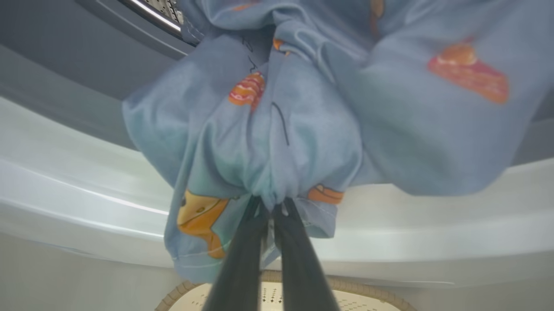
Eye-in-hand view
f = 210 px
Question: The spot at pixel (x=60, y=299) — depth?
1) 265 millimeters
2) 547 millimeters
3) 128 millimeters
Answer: 1

